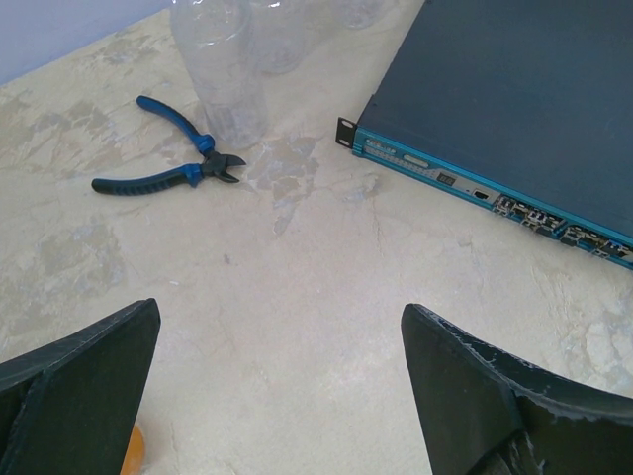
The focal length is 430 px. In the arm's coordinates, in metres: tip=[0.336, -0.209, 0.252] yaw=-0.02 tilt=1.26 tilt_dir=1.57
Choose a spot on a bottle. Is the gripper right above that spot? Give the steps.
Bottle: at (212, 27)
Where the gripper would land: (302, 380)
Offset right in the image ~ -0.062 m
Offset up in the image ~ 0.229 m
Image right, in the arm's axes = (cos(yaw), sin(yaw)) = (cos(-0.02), sin(-0.02)) = (1.000, -0.020)
Image up, in the arm's axes = (-sin(yaw), cos(yaw)) = (0.020, 1.000)
Move = offset right * image right + offset up * image up = -0.062 * (1.000, -0.020) + 0.229 * (0.020, 1.000) = (-0.057, 0.230) m
New position = tip + move = (0.336, -0.209) + (-0.057, 0.230) = (0.279, 0.021) m
Length of the move = sqrt((-0.057)**2 + 0.230**2) = 0.237 m
Lined up (within 0.02 m)? 0.237 >= 0.02, so no
